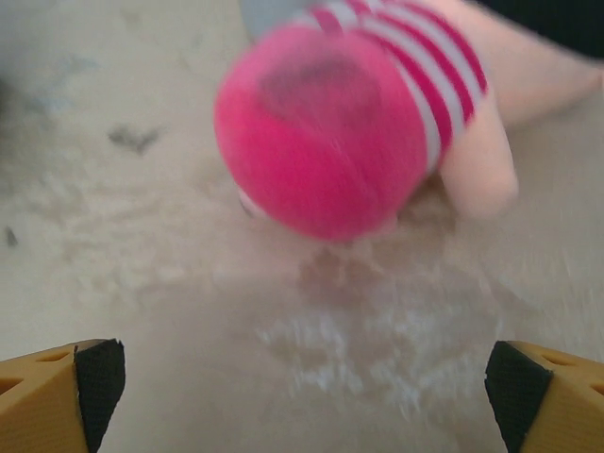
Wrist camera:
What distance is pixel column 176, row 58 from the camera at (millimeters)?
237 millimeters
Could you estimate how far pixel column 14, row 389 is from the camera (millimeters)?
69 millimeters
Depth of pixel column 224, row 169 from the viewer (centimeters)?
18.1 centimeters
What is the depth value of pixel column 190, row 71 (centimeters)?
22.8 centimeters
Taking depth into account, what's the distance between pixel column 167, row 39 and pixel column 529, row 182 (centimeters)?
23.7 centimeters
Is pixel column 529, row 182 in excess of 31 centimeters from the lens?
no
